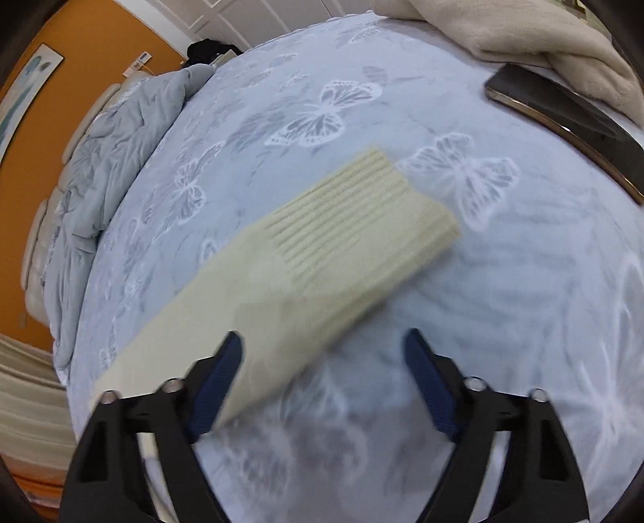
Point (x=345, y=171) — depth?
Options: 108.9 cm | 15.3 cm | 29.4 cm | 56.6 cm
15.3 cm
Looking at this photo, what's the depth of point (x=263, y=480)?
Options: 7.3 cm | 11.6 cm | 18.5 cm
11.6 cm
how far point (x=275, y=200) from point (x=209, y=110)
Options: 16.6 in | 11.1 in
16.6 in
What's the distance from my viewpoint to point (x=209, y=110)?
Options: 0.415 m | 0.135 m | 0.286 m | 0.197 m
0.415 m
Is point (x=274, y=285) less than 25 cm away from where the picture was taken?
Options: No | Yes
Yes
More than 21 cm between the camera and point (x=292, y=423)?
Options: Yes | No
No
